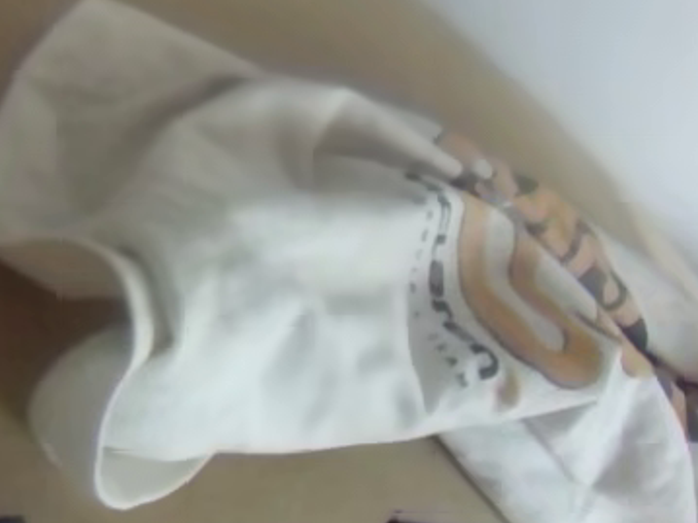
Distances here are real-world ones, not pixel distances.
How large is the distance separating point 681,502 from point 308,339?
216mm

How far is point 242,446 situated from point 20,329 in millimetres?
73

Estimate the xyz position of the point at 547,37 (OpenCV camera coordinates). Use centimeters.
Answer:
(19.7, -21.6, 60.4)

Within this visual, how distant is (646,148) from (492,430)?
1.788ft

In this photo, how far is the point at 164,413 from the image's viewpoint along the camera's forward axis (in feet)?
0.444

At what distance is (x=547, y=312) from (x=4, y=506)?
7.68 inches

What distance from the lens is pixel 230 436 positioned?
0.151 meters

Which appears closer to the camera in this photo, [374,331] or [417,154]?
[374,331]

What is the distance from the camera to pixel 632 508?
26.4 centimetres

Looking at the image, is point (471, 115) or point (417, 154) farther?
point (471, 115)

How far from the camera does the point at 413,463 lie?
24.9cm

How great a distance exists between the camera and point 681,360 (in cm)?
37.1

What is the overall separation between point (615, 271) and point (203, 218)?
10.00 inches

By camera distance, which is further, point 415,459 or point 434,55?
point 434,55

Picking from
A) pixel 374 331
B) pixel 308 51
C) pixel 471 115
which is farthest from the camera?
pixel 471 115

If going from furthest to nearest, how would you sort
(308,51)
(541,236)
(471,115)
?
(471,115), (308,51), (541,236)

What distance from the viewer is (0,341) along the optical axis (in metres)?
0.167

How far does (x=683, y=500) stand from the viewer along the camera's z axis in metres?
0.270

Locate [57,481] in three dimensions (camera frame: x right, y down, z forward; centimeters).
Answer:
(-7.7, 5.8, 15.9)

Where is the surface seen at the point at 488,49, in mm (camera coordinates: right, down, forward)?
(141, -206, 623)

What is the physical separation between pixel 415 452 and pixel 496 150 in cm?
23.6

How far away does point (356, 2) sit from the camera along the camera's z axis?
15.88 inches

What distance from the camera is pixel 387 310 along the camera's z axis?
0.186m
